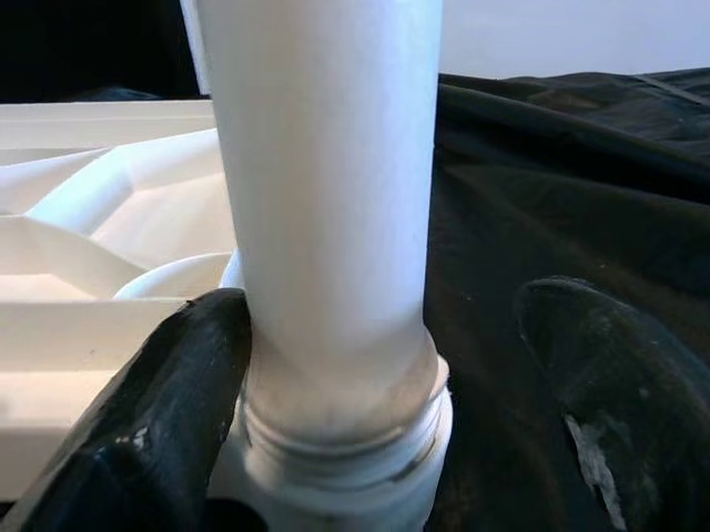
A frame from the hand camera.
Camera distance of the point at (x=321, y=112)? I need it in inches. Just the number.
2.4
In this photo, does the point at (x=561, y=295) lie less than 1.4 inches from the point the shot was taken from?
Nope.
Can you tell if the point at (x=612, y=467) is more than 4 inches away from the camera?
Nope.
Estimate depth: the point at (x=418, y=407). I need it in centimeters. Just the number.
9.0
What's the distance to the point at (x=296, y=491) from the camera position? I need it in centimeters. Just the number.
9.1
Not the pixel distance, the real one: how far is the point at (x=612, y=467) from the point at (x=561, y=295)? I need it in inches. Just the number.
1.2
